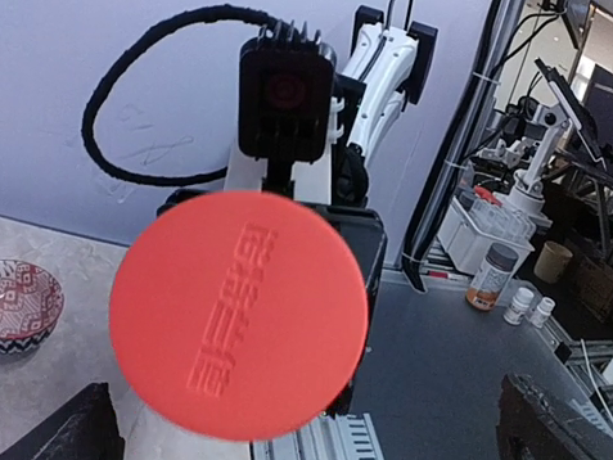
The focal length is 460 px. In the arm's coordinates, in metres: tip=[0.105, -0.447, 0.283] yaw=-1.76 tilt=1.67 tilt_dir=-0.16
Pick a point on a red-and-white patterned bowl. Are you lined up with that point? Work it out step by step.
Red-and-white patterned bowl: pixel (8, 301)
Going straight down, the gripper lands at: (308, 410)
Offset right in the image ≈ -0.256 m
Offset up in the image ≈ 0.264 m
Image right, in the arm's axes = (cos(yaw), sin(yaw)) = (cos(-1.76), sin(-1.76)) = (-0.188, -0.982)
Image up, in the arm's axes = (-sin(yaw), cos(yaw)) = (0.982, -0.188)
Move = offset right × image right + offset up × image up = -0.256 × (-0.188, -0.982) + 0.264 × (0.982, -0.188) = (0.307, 0.202) m
Goal = tip + move = (0.105, -0.447) + (0.307, 0.202) = (0.412, -0.245) m
Distance to move = √(0.307² + 0.202²) = 0.367 m
Lined up (within 0.02 m)? 0.367 ≥ 0.02, so no
